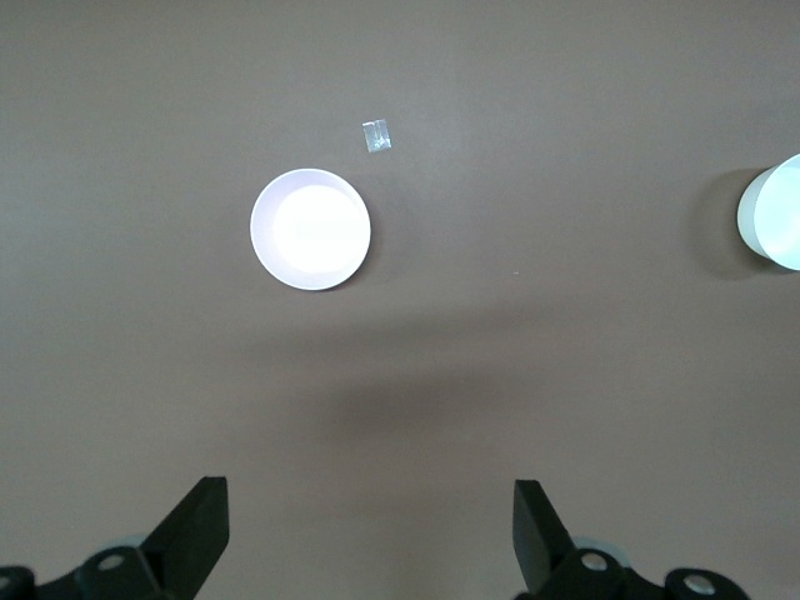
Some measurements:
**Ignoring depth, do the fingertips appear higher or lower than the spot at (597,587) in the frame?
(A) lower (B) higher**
(B) higher

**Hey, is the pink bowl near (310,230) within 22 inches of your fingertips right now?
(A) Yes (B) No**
(A) Yes

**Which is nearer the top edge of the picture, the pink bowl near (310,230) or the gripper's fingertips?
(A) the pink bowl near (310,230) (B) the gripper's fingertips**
(A) the pink bowl near (310,230)

